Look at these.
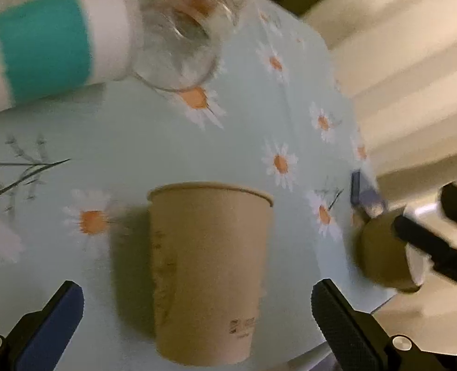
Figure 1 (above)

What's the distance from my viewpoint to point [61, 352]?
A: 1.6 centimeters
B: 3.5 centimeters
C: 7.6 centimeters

C: 7.6 centimeters

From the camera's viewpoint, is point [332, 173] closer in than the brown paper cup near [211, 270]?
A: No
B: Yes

A: No

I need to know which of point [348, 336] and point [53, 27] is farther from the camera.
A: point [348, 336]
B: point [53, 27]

B: point [53, 27]

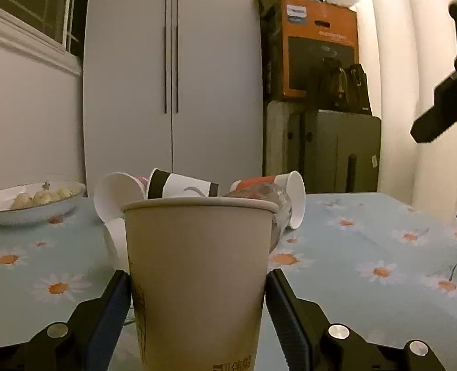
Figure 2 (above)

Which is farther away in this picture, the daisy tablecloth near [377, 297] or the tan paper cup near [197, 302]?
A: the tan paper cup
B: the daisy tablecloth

B: the daisy tablecloth

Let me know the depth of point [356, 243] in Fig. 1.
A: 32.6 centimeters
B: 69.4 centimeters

A: 32.6 centimeters

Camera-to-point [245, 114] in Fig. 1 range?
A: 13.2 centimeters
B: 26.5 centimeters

B: 26.5 centimeters

